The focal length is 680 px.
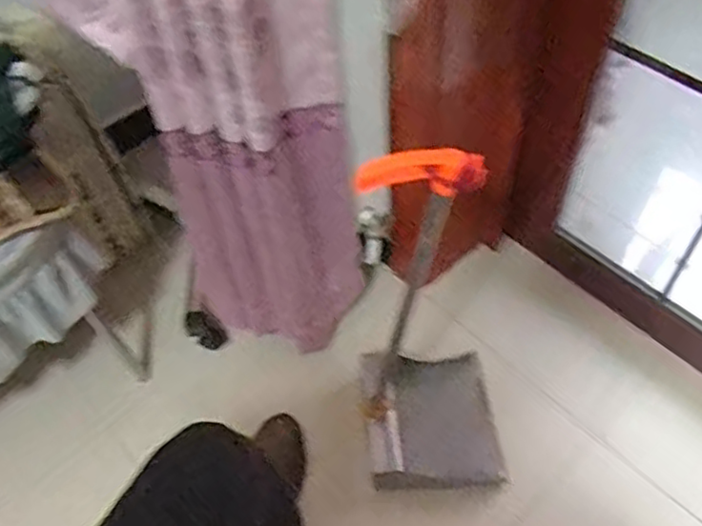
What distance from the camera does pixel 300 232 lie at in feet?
3.513

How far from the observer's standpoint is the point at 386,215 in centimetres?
117.5

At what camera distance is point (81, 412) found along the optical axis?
122.6 centimetres

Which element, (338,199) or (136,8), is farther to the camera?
(338,199)

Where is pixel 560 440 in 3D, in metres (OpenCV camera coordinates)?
(0.342, 0.291, 1.112)

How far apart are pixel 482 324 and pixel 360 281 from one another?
24.2 centimetres

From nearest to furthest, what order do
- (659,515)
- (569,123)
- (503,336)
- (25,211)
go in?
(25,211) → (659,515) → (569,123) → (503,336)

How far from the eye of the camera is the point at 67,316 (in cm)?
109.4

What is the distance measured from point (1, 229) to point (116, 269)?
36.5 centimetres

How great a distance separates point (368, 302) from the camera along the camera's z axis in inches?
49.19

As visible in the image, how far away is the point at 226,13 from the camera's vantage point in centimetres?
73.5

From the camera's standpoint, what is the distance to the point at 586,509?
1.049 metres

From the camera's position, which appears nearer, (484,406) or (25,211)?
(25,211)

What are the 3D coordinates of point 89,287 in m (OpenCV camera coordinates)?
(-0.417, 0.039, 1.084)

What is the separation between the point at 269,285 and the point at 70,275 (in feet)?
1.033

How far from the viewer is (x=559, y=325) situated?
4.397ft

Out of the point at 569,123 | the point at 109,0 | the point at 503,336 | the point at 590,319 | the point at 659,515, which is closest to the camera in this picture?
the point at 109,0

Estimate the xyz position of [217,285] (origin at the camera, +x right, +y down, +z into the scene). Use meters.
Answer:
(-0.239, 0.040, 1.223)

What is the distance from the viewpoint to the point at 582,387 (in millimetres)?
1221

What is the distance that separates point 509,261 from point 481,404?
35.4 centimetres

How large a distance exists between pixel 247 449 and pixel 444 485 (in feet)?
1.825

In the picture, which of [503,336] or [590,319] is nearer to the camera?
[503,336]

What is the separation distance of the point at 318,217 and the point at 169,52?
1.193 ft
